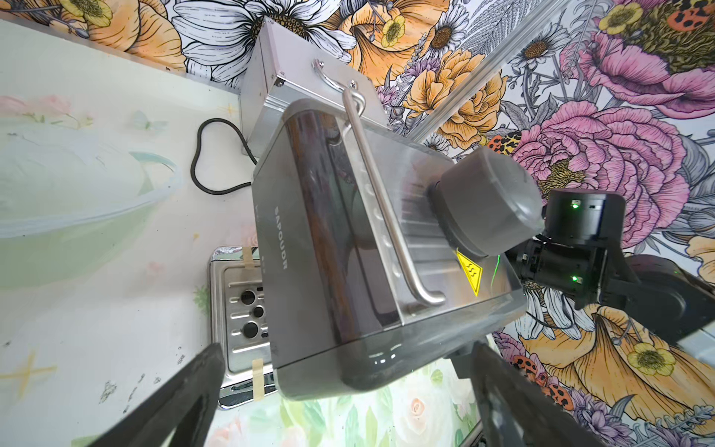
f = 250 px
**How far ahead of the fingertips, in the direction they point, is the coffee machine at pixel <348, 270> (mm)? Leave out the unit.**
37

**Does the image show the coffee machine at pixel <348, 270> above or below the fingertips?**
above

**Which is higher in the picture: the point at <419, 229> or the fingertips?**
the point at <419, 229>

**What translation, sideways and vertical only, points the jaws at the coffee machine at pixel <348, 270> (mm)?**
1 left; 10 up

